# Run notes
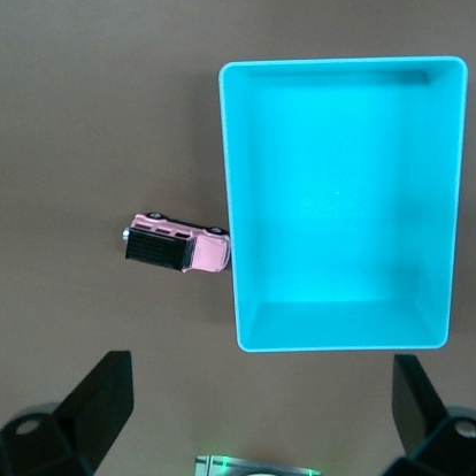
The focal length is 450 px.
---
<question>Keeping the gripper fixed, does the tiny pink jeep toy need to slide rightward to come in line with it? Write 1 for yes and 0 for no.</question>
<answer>1</answer>
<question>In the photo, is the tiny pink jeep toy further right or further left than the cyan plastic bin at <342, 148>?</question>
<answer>Left</answer>
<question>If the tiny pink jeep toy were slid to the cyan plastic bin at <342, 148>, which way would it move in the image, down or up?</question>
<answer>Up</answer>
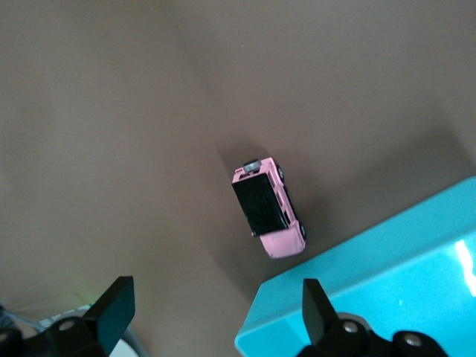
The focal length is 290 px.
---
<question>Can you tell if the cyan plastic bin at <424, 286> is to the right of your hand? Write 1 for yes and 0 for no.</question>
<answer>1</answer>
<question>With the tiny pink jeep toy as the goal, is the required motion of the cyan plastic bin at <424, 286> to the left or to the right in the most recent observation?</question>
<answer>Left</answer>
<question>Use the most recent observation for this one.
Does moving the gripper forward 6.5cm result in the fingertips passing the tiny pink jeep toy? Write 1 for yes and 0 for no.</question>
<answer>0</answer>
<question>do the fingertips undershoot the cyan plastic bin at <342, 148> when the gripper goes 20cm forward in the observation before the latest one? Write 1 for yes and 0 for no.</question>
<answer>1</answer>
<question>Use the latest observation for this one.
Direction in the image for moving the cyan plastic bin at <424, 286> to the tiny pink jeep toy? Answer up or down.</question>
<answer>Up</answer>
